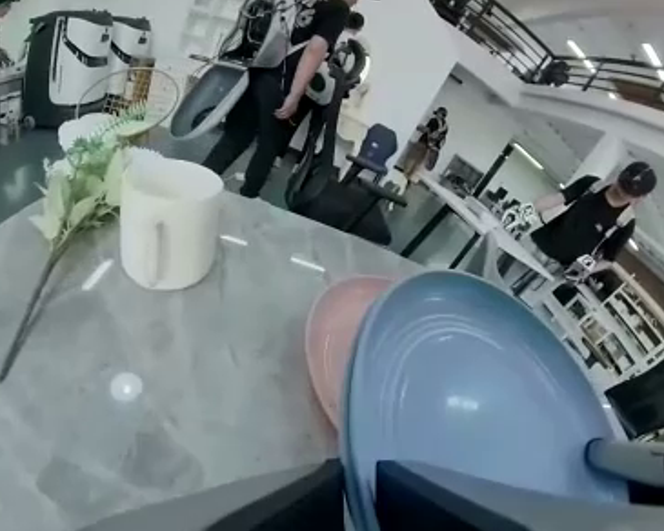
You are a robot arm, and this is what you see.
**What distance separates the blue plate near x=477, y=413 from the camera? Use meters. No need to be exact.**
0.13 m

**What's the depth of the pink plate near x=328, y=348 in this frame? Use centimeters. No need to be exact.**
24 cm

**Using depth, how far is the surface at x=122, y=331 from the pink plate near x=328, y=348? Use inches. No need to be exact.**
7 in

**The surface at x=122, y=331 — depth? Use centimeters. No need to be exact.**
19 cm

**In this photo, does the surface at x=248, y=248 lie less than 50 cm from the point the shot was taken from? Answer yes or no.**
Yes

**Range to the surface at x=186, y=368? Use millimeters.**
184 mm

